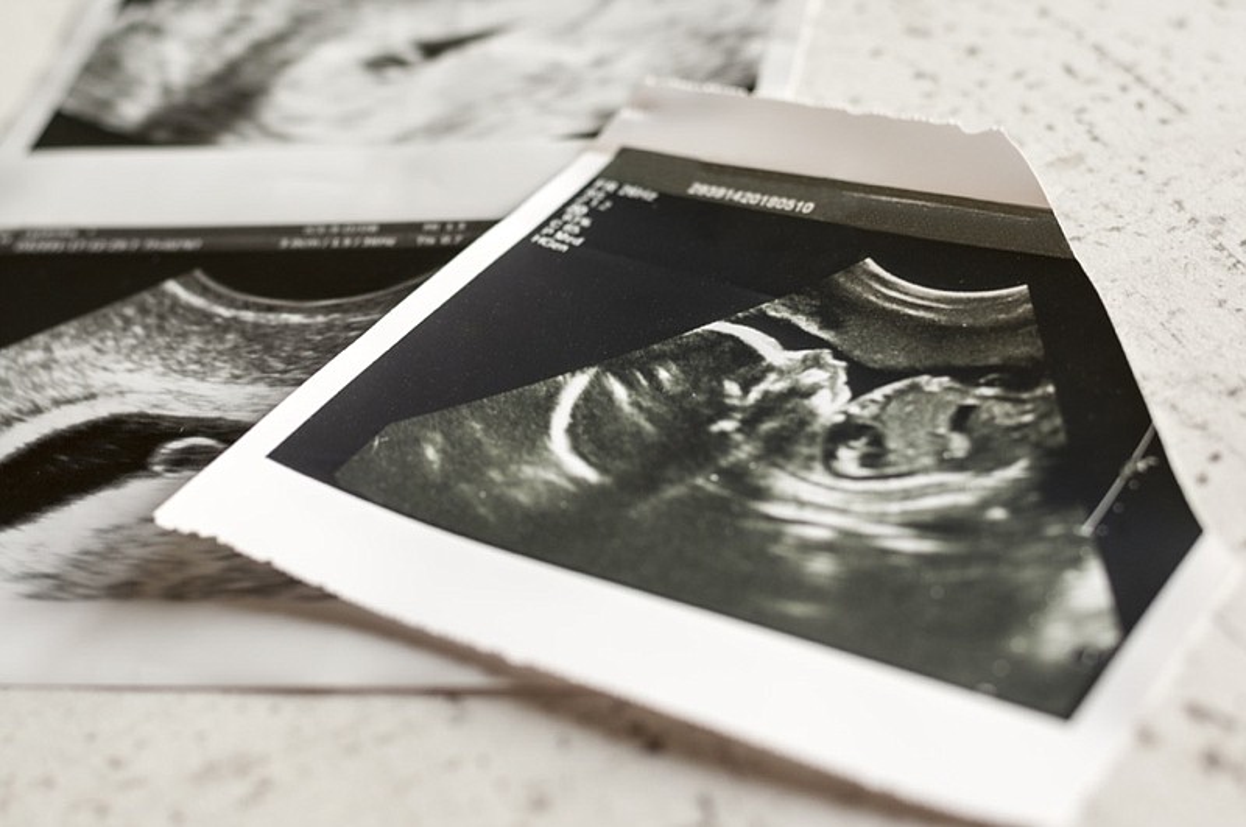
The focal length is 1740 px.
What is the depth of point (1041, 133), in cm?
26.4
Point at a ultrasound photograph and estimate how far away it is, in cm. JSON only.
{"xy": [787, 432], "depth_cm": 21.5}
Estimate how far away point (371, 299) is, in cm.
25.1
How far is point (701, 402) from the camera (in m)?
0.220
